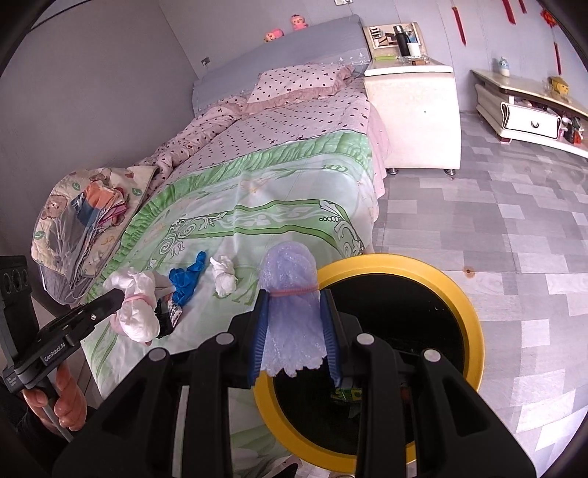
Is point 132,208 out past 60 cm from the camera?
Yes
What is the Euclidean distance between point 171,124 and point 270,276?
265 cm
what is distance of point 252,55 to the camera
163 cm
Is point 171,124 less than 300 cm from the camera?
Yes
